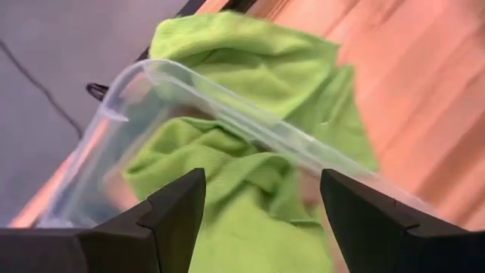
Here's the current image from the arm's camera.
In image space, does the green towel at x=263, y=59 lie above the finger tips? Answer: Yes
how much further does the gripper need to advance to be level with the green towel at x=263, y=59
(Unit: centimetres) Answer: Roughly 20.4 cm
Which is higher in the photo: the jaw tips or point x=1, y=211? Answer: The jaw tips
